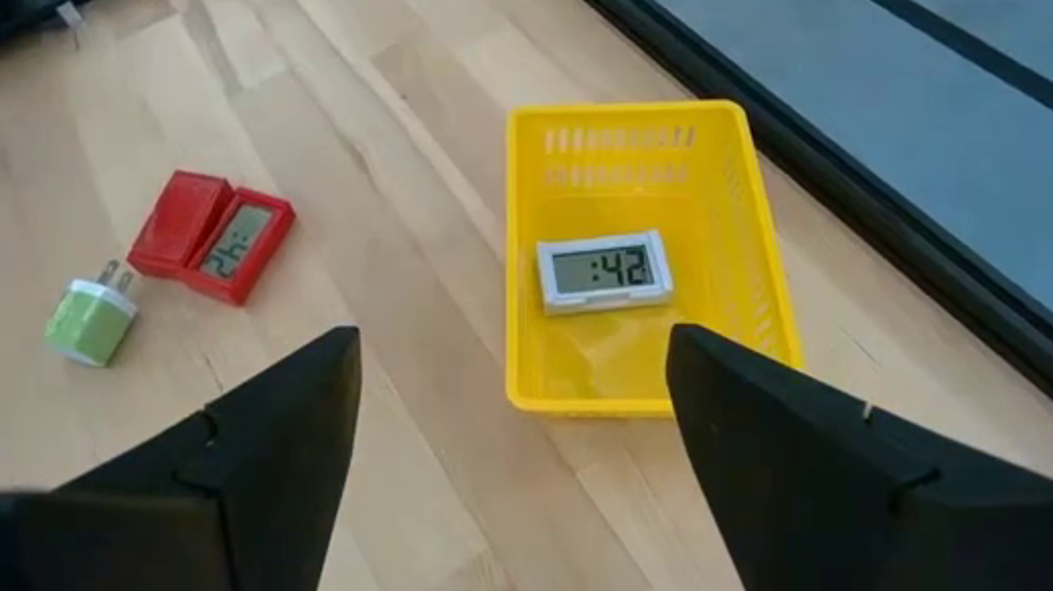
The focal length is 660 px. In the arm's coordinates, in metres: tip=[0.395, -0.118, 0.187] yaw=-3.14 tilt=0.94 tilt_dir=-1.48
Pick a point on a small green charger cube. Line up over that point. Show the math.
Small green charger cube: pixel (88, 326)
Going straight down, the gripper lands at: (540, 545)
Offset right in the image ≈ -0.215 m
Offset up in the image ≈ 0.095 m
Image right, in the arm's axes = (cos(yaw), sin(yaw)) = (cos(-3.14), sin(-3.14)) = (-1.000, -0.002)
Image up, in the arm's axes = (-sin(yaw), cos(yaw)) = (0.002, -1.000)
Move = offset right · image right + offset up · image up = -0.215 · (-1.000, -0.002) + 0.095 · (0.002, -1.000) = (0.215, -0.095) m
New position = tip + move = (0.395, -0.118) + (0.215, -0.095) = (0.610, -0.213) m
Length of the move = √(0.215² + (-0.095)²) = 0.235 m
Lined up before moving (within 0.02 m)? 0.235 ≥ 0.02, so no
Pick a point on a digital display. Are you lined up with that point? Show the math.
Digital display: pixel (231, 247)
Going straight down, the gripper lands at: (540, 545)
Offset right in the image ≈ -0.157 m
Offset up in the image ≈ 0.145 m
Image right, in the arm's axes = (cos(yaw), sin(yaw)) = (cos(-3.14), sin(-3.14)) = (-1.000, -0.002)
Image up, in the arm's axes = (-sin(yaw), cos(yaw)) = (0.002, -1.000)
Move = offset right · image right + offset up · image up = -0.157 · (-1.000, -0.002) + 0.145 · (0.002, -1.000) = (0.157, -0.145) m
New position = tip + move = (0.395, -0.118) + (0.157, -0.145) = (0.552, -0.263) m
Length of the move = √(0.157² + (-0.145)²) = 0.214 m
Lined up (within 0.02 m)? 0.214 ≥ 0.02, so no
